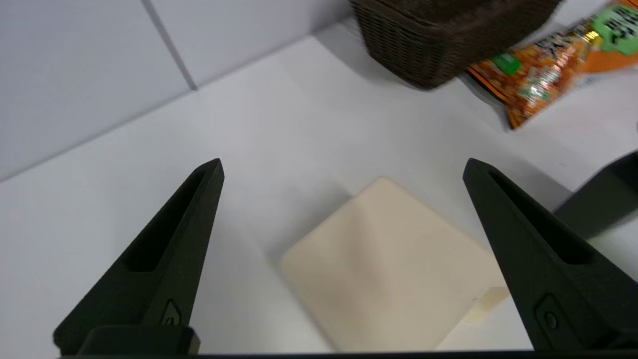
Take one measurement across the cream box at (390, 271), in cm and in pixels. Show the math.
Physical size ≈ 10.7 cm
Edges: (339, 207), (444, 339)
Size in pixels = √((444 - 339)² + (339 - 207)²) = 169 px
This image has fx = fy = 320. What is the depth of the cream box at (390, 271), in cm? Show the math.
Depth = focal length × physical size / size in pixels = 320 × 10.7 / 169 = 20.3 cm
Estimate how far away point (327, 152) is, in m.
0.386
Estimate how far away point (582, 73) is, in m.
0.350
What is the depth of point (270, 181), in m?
0.370
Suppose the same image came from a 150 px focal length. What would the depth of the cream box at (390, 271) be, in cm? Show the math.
Depth = focal length × physical size / size in pixels = 150 × 10.7 / 169 = 9.5 cm
